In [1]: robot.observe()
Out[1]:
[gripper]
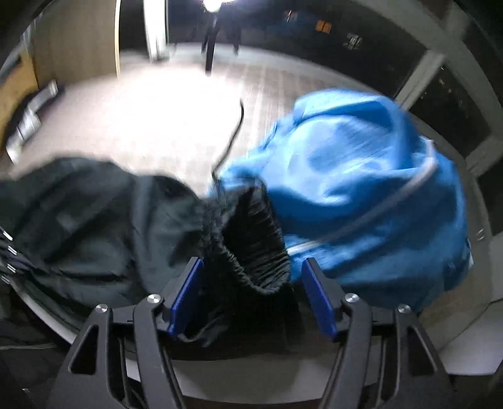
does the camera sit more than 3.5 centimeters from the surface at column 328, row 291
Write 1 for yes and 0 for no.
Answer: 1
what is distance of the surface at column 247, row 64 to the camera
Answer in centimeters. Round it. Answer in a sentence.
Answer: It's 51 centimeters away.
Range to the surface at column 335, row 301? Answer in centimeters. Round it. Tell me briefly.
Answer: About 7 centimeters.
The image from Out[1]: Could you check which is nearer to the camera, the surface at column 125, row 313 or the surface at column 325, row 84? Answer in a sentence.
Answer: The nearer one is the surface at column 125, row 313.
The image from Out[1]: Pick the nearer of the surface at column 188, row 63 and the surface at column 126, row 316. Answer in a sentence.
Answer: The closer one is the surface at column 126, row 316.
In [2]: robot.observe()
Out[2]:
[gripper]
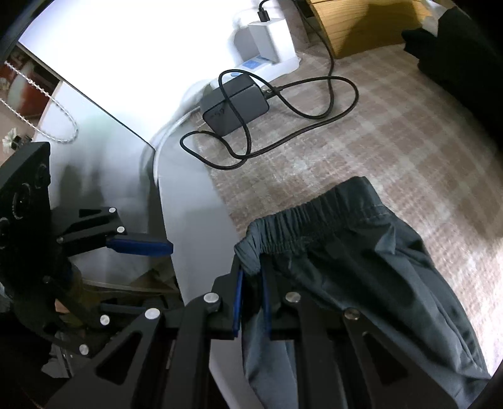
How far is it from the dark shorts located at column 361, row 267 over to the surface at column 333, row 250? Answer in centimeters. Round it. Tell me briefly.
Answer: ~2 centimeters
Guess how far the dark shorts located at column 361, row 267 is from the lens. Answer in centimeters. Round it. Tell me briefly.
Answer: Depth: 10 centimeters.
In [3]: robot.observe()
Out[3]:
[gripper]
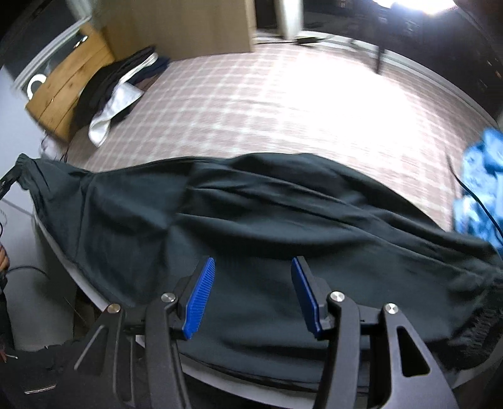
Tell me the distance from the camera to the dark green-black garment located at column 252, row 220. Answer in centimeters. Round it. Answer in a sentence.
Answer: It's roughly 19 centimeters from the lens.
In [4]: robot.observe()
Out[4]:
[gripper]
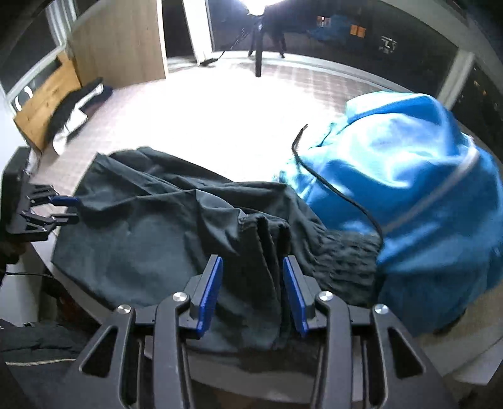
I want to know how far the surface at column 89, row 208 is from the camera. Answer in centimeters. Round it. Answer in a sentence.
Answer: It's roughly 24 centimeters from the lens.
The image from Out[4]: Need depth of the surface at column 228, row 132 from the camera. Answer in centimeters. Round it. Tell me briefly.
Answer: 34 centimeters, roughly.
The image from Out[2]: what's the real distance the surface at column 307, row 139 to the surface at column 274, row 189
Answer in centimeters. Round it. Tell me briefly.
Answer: Around 6 centimeters, point to point.
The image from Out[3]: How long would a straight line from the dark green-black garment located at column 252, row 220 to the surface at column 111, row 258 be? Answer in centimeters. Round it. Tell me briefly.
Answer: Approximately 21 centimeters.
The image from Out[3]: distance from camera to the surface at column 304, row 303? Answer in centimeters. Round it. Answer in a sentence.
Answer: I'd estimate 8 centimeters.
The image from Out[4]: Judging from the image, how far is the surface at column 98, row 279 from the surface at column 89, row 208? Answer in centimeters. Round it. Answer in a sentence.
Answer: That's roughly 12 centimeters.
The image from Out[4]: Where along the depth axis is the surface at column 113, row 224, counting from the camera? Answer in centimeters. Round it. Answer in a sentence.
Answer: That's 24 centimeters.
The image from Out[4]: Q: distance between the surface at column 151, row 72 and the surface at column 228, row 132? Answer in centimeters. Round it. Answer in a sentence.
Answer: It's about 44 centimeters.
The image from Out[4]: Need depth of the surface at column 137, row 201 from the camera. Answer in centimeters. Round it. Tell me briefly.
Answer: Looks like 25 centimeters.
